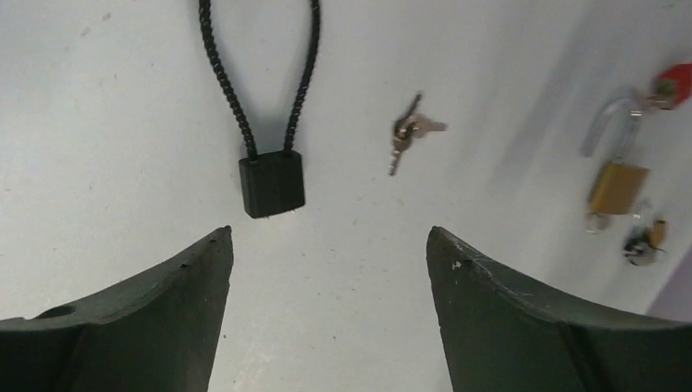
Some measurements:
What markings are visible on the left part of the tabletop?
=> The tabletop is marked with small, scattered dark specks.
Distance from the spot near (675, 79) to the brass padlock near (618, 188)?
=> approximately 10.9 centimeters
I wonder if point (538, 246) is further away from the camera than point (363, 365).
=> yep
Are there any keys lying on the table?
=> Yes, there are.
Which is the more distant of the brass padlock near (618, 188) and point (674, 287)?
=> point (674, 287)
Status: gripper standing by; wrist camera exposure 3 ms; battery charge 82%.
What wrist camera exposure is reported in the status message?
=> The reported wrist camera exposure is 3 ms.
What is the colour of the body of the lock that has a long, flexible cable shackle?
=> The body of that lock is black.
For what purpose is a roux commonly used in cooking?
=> A roux is commonly used to thicken sauces, soups and stews.
